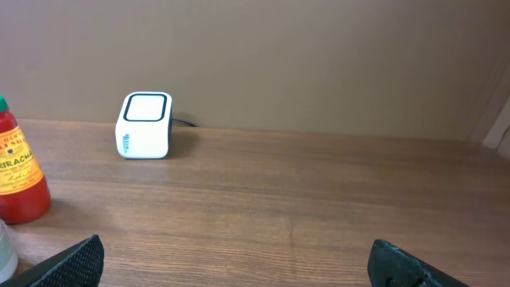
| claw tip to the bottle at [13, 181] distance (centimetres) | 33.6 |
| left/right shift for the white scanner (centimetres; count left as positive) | 16.5 |
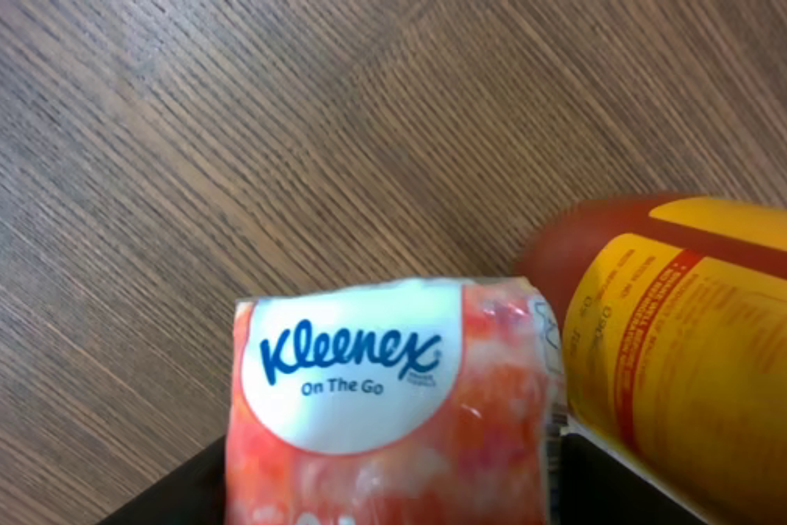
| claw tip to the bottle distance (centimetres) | 6.1 |
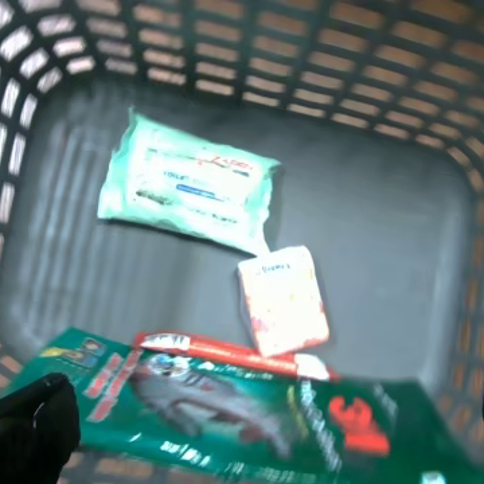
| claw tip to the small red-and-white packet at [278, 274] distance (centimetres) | 23.4 |
